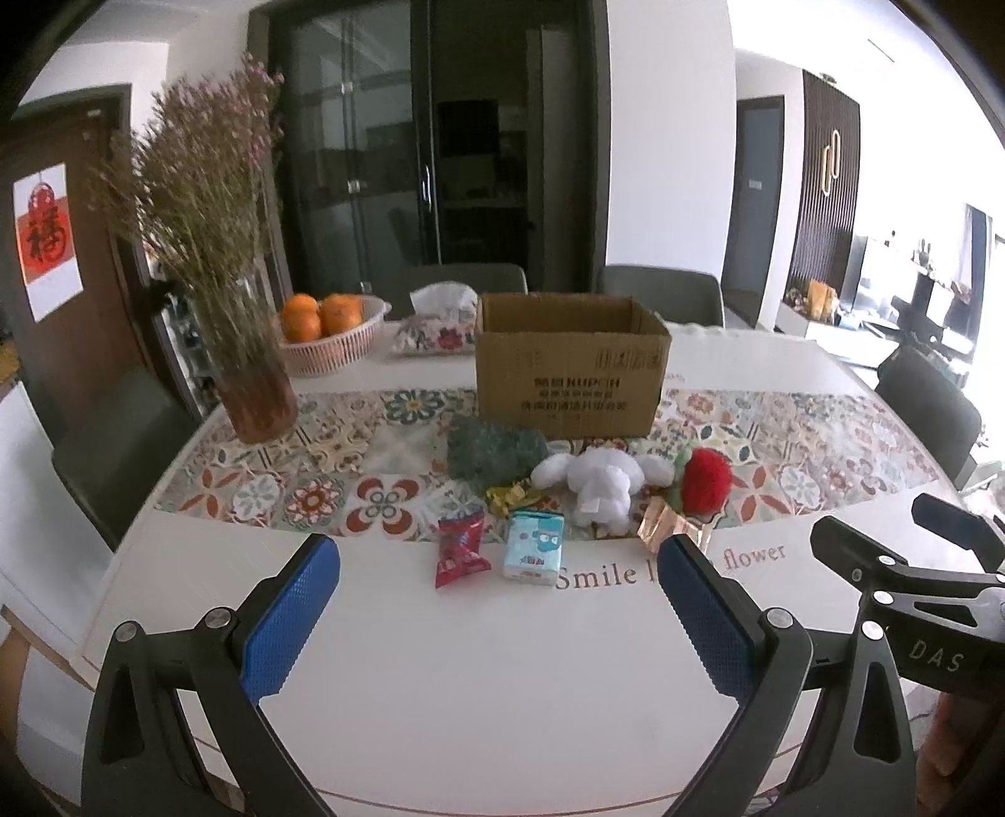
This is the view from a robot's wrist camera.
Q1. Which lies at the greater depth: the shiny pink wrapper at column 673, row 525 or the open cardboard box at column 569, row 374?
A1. I think the open cardboard box.

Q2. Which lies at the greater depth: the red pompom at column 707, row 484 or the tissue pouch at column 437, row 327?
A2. I think the tissue pouch.

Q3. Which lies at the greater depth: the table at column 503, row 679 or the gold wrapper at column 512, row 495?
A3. I think the gold wrapper.

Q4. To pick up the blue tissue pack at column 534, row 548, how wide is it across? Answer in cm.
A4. It's about 5.2 cm across.

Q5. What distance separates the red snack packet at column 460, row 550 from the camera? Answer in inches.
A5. About 13.3 in from the camera.

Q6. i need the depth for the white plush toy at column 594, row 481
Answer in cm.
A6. 37.1 cm.

